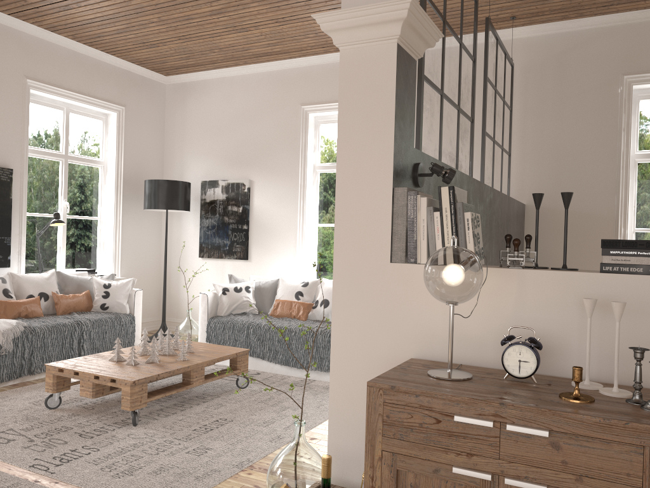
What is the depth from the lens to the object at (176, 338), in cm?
425.1
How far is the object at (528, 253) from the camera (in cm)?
191.4
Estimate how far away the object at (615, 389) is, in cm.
157.1
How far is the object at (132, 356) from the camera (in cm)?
370.5
